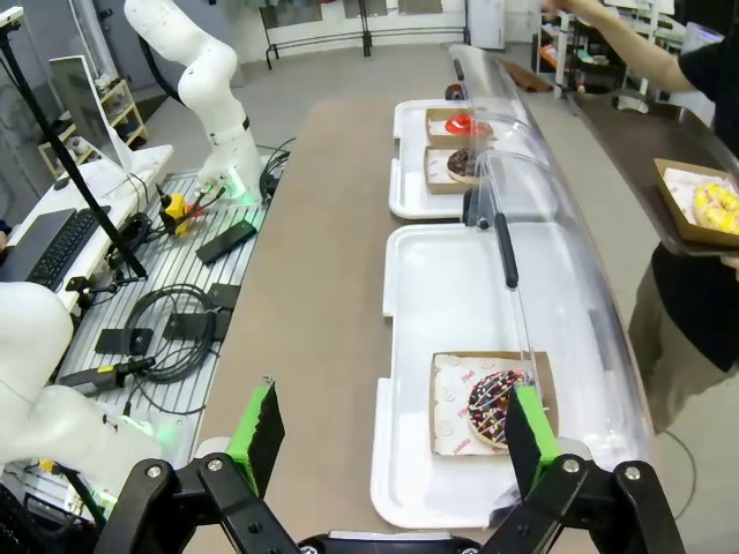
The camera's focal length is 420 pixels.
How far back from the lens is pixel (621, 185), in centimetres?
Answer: Roughly 207.4 centimetres.
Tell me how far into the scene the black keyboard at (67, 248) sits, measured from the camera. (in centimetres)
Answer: Roughly 94.3 centimetres.
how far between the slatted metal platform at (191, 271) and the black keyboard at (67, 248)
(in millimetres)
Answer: Roughly 418 millimetres.
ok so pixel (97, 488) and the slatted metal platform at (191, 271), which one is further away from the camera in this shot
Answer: The slatted metal platform at (191, 271).
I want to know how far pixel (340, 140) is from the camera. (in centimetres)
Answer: Roughly 94.8 centimetres.
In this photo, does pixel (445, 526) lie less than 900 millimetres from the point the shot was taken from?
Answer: Yep.
